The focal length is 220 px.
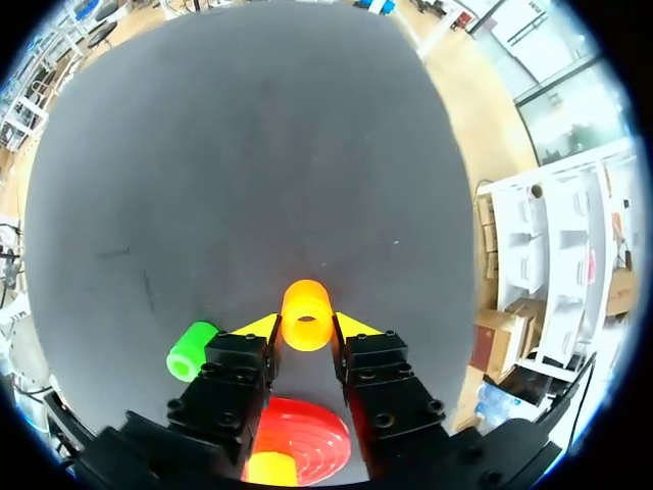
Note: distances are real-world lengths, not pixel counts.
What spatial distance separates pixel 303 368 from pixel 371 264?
10.4cm

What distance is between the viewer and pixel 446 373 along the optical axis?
178mm

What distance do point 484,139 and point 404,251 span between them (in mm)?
1712

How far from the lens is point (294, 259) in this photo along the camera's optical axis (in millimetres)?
160

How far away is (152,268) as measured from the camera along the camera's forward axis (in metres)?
0.142

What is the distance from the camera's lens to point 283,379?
155mm

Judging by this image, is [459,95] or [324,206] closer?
[324,206]

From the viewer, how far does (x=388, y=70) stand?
17.8cm

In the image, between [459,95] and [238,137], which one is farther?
[459,95]

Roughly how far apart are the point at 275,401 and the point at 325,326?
113 mm

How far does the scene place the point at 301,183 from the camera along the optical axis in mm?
162

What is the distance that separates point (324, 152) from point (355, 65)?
12.0cm

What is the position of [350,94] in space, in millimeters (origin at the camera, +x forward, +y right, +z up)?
(170, 34, 137)

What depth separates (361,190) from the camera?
6.63 inches

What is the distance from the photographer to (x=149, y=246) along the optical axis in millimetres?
142

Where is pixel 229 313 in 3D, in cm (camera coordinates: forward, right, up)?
(15.1, -6.6, -5.8)

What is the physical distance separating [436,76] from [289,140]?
1770 mm

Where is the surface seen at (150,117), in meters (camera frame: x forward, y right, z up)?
(0.142, -0.163, 0.120)

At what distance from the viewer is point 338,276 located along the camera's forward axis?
0.164 m

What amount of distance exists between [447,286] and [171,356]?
0.234 meters

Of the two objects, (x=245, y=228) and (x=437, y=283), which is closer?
(x=245, y=228)
